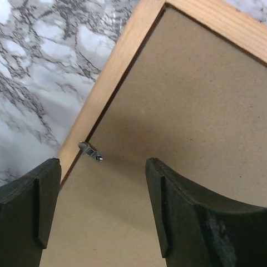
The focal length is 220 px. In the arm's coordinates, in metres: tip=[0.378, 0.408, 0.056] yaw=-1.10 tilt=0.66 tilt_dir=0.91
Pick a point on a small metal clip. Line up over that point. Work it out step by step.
Small metal clip: pixel (90, 151)
Going straight down, the gripper lands at: (113, 151)
Error right in the picture ≈ -0.018 m
Error up in the picture ≈ -0.001 m
Picture right, in the arm's axes = (cos(yaw), sin(yaw)) = (cos(-1.10), sin(-1.10)) = (0.454, -0.891)
Picture up, in the arm's axes = (-sin(yaw), cos(yaw)) = (0.891, 0.454)
Move = error right · picture right + error up · picture up = -0.018 · (0.454, -0.891) + (-0.001) · (0.891, 0.454) = (-0.009, 0.016) m
New position = tip + move = (0.378, 0.408) + (-0.009, 0.016) = (0.369, 0.424) m
Distance to move = √((-0.009)² + 0.016²) = 0.018 m
Lined up already (within 0.02 m)? 0.018 < 0.02, so yes
